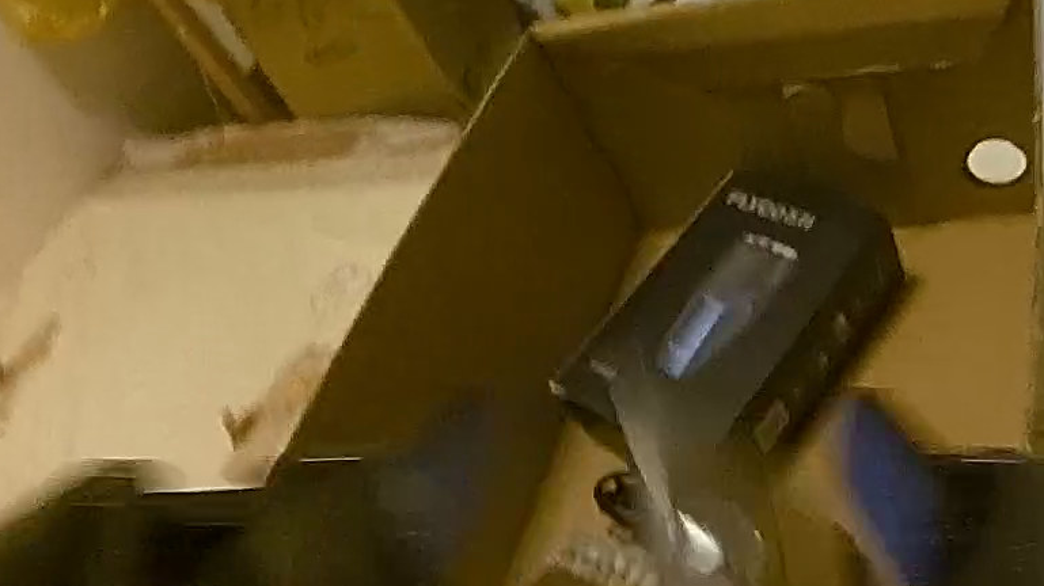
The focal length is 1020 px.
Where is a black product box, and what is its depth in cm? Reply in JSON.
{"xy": [747, 320], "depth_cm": 37.4}
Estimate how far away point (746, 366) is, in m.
0.359
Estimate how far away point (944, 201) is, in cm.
42.1
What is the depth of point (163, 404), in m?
1.012
